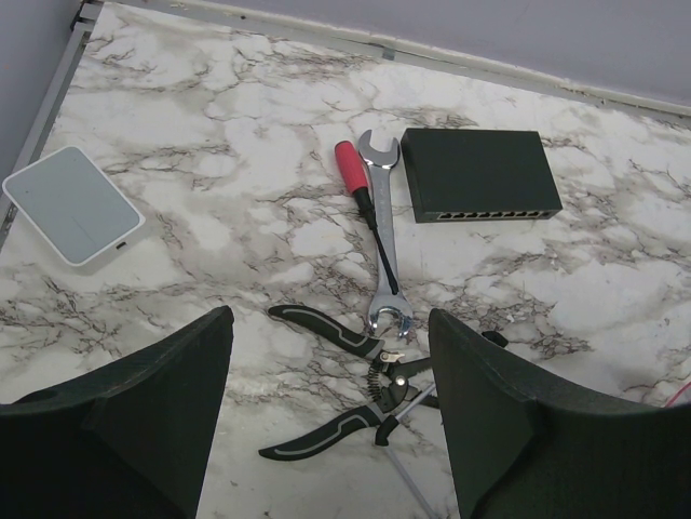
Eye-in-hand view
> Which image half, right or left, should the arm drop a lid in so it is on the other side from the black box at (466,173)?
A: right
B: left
B
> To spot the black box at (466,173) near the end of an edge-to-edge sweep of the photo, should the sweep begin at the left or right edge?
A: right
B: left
B
